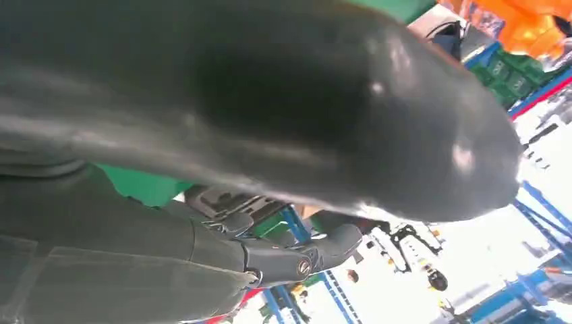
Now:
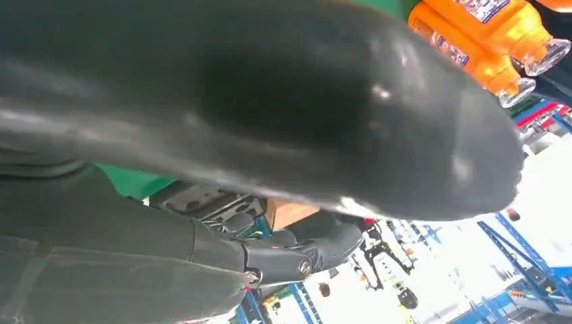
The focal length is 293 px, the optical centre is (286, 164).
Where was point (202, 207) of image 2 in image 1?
[234, 198]
